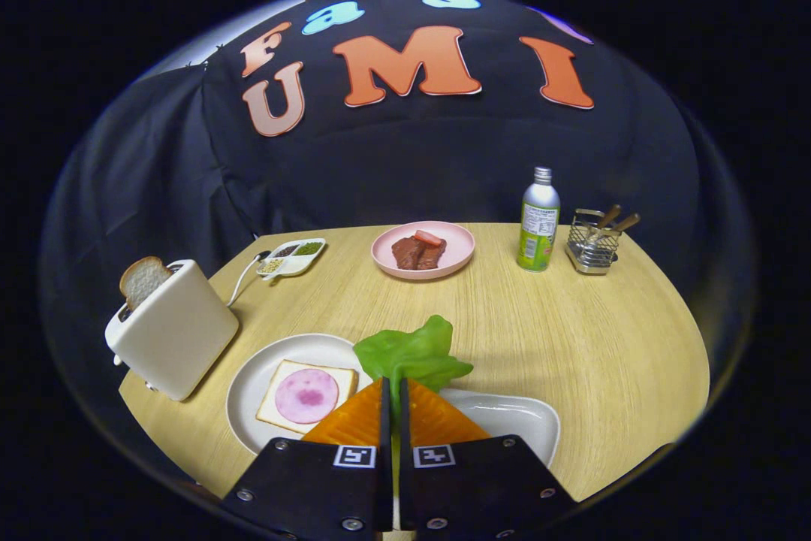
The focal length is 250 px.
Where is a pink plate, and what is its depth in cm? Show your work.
Position in the image: (458, 237)
Edges: (372, 255), (474, 245)
Apparent span = sqrt((474 - 372)**2 + (255 - 245)**2) = 102 px
Actual span ~ 20.4 cm
Depth = focal length * actual span / apparent span = 250 * 20.4 / 102 = 50.0 cm
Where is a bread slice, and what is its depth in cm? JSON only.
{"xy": [345, 376], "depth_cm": 24.9}
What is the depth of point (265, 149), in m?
0.68
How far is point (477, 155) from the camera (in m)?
0.52
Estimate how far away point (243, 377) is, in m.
0.25
